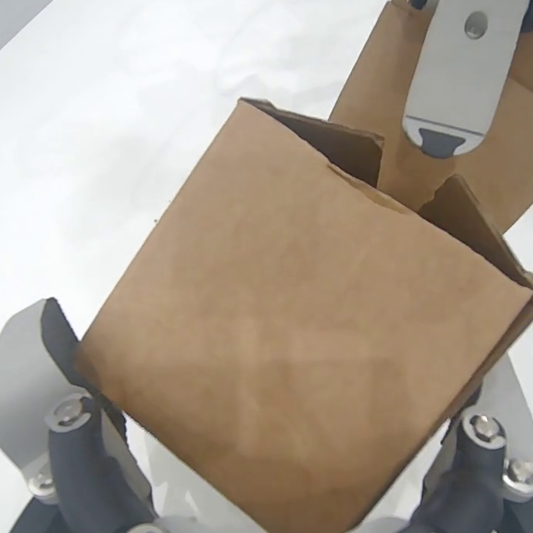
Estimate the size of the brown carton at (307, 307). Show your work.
True span ≈ 7.8 cm
Opposite edges: (175, 198), (443, 420)
Span in the image = √((443 − 175)² + (420 − 198)²) = 348 px
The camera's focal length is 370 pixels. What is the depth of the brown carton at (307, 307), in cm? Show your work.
Distance from the camera = focal length × true span / span in the image = 370 × 7.8 / 348 = 8.3 cm
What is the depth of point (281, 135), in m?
0.082
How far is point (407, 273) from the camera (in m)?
0.080
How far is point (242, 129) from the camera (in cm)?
8.3
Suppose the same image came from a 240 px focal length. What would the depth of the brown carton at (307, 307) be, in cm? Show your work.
Distance from the camera = focal length × true span / span in the image = 240 × 7.8 / 348 = 5.4 cm
